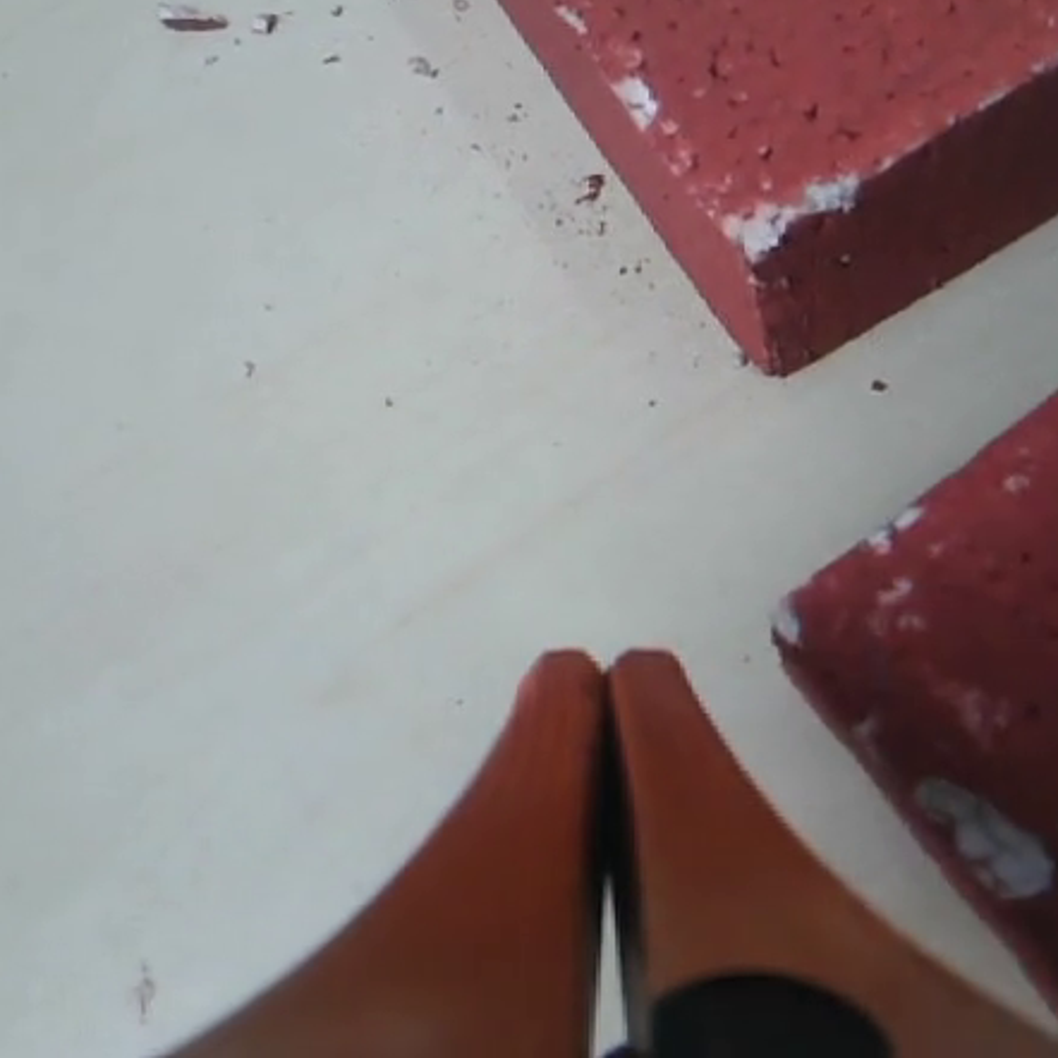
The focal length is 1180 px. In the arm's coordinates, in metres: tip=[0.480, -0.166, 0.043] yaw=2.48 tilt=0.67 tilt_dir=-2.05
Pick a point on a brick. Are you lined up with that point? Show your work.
Brick: at (843, 101)
Going straight down, the gripper lands at: (660, 761)
Gap right in the image ≈ 0.029 m
Gap up in the image ≈ 0.081 m
Image right, in the arm's axes = (cos(yaw), sin(yaw)) = (cos(2.48), sin(2.48)) = (-0.789, 0.614)
Image up, in the arm's axes = (-sin(yaw), cos(yaw)) = (-0.614, -0.789)
Move = gap right · image right + gap up · image up = 0.029 · (-0.789, 0.614) + 0.081 · (-0.614, -0.789) = (-0.073, -0.046) m
New position = tip + move = (0.480, -0.166) + (-0.073, -0.046) = (0.407, -0.212) m
Length of the move = √((-0.073)² + (-0.046)²) = 0.086 m
Lined up (within 0.02 m)? 0.086 ≥ 0.02, so no
